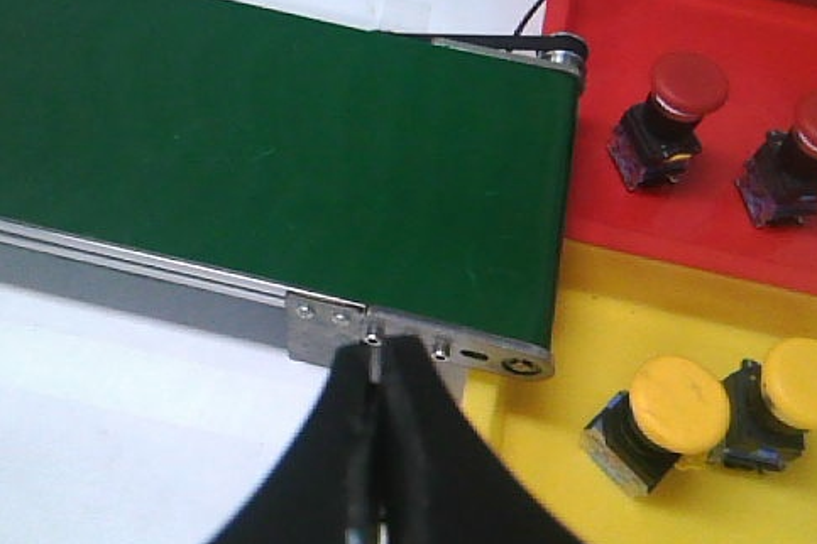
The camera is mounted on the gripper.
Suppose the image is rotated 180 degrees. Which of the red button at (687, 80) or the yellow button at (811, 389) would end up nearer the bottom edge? the red button
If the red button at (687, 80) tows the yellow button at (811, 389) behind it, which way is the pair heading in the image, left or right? left
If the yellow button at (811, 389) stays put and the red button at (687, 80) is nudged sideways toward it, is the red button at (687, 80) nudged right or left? right
